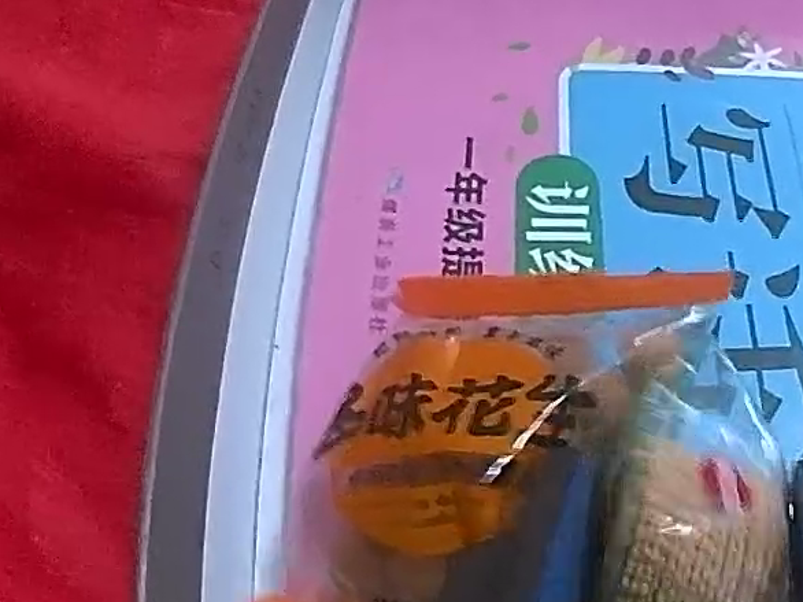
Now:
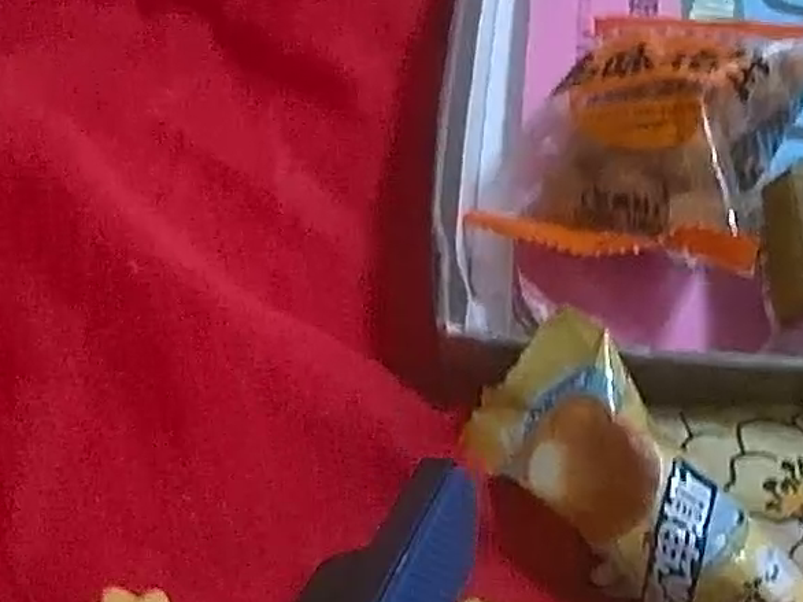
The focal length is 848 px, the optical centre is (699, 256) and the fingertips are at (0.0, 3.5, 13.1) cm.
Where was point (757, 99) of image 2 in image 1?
[582, 435]
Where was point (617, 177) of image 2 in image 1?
[401, 585]
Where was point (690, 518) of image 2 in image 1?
out of view
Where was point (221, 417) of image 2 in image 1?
out of view
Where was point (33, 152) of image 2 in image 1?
out of view
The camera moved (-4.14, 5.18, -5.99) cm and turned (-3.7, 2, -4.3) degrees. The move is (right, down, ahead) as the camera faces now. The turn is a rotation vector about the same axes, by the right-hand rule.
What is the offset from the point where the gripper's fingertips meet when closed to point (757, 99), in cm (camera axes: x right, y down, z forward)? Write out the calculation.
Same point in image 1: (582, 435)
Lens distortion: small
With the camera's turn undone = (582, 435) rotated by (3.7, -2, 4.3) degrees = (542, 369)
Parallax in y = 369 - 99 = 270 px
Pixels from centre = 369 - 256 = 113 px
Depth = (focal length * move down - pixels from centre * move ahead) / parallax = (848 * 5.18 - 113 * (-5.99)) / 270 = (4392.64 - (-676.87)) / 270 = 5069.51 / 270 = 18.8 cm
Right of the camera = (x - centre x) * depth / focal length = (757 - 699) * 18.8 / 848 = 1.3 cm
Down from the camera = (y - centre y) * depth / focal length = (99 - 256) * 18.8 / 848 = -3.5 cm
Offset = (right, down, depth) - fingertips = (1.3, -3.5, 18.8) - (0.0, 3.5, 13.1) = (1.3, -7.0, 5.7) cm
Between the fingers? no
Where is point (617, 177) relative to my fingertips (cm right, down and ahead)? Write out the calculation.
Same point in image 1: (401, 585)
Lens distortion: significant, but it mostly cancels in the depth
With the camera's turn undone = (401, 585) rotated by (3.7, -2, 4.3) degrees = (353, 503)
Parallax in y = 503 - 177 = 326 px
Pixels from centre = 503 - 256 = 247 px
Depth = (focal length * move down - pixels from centre * move ahead) / parallax = (848 * 5.18 - 247 * (-5.99)) / 326 = (4392.64 - (-1479.53)) / 326 = 5872.17 / 326 = 18.0 cm
Right of the camera = (x - centre x) * depth / focal length = (617 - 699) * 18.0 / 848 = -1.7 cm
Down from the camera = (y - centre y) * depth / focal length = (177 - 256) * 18.0 / 848 = -1.7 cm
Offset = (right, down, depth) - fingertips = (-1.7, -1.7, 18.0) - (0.0, 3.5, 13.1) = (-1.7, -5.2, 4.9) cm
Between the fingers? no
